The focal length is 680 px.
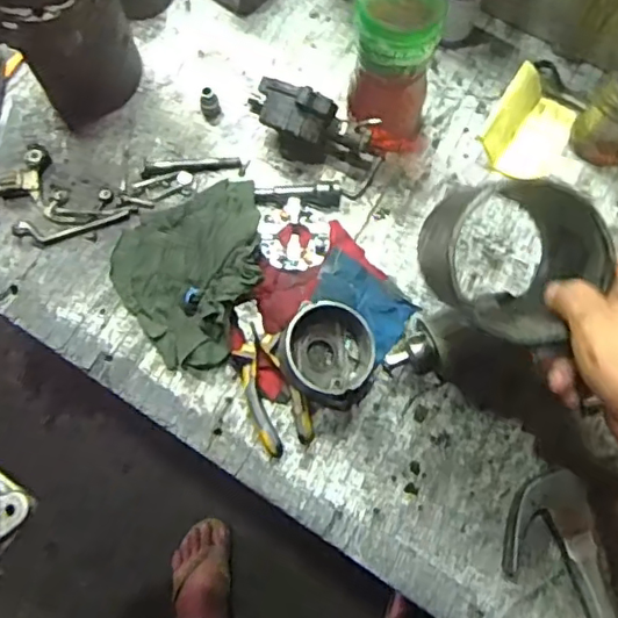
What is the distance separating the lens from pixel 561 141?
735 millimetres

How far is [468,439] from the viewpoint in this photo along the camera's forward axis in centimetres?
65.2

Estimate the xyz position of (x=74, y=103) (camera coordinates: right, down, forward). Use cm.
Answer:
(-25.4, -22.4, 71.3)

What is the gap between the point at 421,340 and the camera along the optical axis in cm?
64.0

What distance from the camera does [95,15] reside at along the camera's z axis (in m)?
0.604

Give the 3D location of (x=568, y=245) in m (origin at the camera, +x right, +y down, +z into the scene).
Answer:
(0.200, -0.050, 0.520)

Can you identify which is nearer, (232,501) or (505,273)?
(505,273)

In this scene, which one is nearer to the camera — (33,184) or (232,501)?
(33,184)

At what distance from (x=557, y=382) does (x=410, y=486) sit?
0.731 ft

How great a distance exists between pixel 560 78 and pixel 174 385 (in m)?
0.536

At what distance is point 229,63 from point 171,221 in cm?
21.2

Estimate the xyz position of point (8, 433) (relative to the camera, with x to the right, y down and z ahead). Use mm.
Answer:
(-662, 268, 1533)

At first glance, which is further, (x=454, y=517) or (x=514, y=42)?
(x=514, y=42)

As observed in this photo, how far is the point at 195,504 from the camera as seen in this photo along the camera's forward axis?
5.027 feet

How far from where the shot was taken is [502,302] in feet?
1.985

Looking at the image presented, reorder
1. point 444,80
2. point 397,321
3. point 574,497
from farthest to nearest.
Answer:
point 444,80 > point 397,321 > point 574,497

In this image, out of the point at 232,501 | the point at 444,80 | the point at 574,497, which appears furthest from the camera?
the point at 232,501

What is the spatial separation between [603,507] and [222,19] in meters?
0.654

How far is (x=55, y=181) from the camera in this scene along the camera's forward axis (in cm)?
71.5

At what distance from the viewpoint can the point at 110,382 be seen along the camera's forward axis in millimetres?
664

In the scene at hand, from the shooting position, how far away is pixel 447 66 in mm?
756

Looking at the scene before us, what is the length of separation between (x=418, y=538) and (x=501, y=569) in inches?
2.94

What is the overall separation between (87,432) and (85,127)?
95.8 cm
